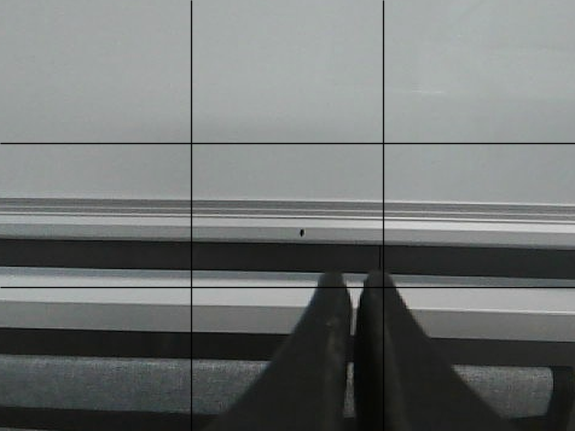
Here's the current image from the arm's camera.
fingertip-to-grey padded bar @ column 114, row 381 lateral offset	Left: 0.10 m.
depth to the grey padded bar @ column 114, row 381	0.26 m.
